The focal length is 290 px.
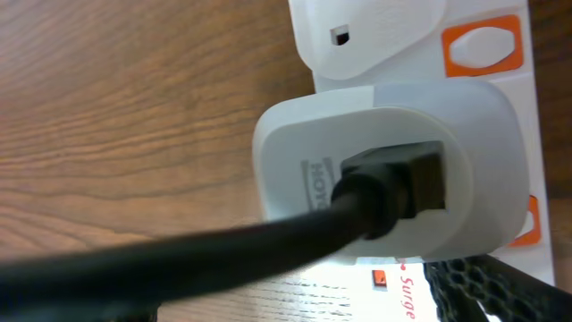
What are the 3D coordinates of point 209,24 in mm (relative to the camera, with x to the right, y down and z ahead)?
(-38, -70, 150)

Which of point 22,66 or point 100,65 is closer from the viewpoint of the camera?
point 100,65

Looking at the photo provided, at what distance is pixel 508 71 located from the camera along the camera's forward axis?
8.4 centimetres

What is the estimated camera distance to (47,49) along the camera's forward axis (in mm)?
215

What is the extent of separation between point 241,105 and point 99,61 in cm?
11.6

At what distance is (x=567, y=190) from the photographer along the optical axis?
0.099 meters

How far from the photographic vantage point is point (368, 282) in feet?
0.357

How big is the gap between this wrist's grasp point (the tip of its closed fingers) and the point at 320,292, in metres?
0.064

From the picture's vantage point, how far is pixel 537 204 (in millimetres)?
87

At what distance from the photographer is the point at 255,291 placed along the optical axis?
166mm

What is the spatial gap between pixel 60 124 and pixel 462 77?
0.875ft

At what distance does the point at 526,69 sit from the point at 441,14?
29 mm

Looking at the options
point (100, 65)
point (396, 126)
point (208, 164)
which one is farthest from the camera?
point (100, 65)

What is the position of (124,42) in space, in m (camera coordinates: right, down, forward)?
(-0.099, -0.073, 0.179)

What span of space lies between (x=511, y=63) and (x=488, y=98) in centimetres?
3.3

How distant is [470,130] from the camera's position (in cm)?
6.1

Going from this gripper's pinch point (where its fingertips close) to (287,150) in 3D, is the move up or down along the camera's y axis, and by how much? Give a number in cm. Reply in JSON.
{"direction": "up", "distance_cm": 3.7}

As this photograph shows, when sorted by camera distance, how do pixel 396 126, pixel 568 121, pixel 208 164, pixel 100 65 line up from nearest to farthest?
pixel 396 126, pixel 568 121, pixel 208 164, pixel 100 65

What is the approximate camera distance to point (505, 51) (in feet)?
0.273

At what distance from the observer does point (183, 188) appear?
17.7 cm

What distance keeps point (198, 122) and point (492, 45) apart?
0.444ft

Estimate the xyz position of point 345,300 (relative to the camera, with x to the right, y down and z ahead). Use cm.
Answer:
(3.0, 6.9, 14.1)

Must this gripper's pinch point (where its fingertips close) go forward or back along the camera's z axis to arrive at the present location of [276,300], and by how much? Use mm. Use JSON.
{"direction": "forward", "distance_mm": 65}

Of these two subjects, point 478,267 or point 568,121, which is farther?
point 568,121

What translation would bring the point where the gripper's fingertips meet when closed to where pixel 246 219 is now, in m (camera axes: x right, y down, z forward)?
(-0.020, -0.002, 0.065)

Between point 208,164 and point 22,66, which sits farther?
point 22,66

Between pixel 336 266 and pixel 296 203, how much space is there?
0.247 ft
